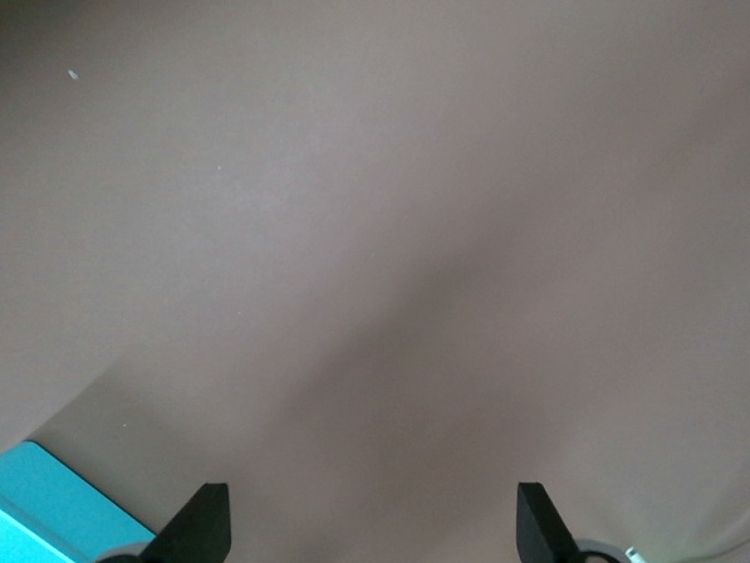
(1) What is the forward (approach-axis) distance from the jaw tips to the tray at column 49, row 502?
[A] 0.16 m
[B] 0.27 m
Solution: B
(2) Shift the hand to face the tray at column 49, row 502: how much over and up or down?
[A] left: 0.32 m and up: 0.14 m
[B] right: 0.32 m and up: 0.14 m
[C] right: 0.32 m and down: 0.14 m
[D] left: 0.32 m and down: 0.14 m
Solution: D
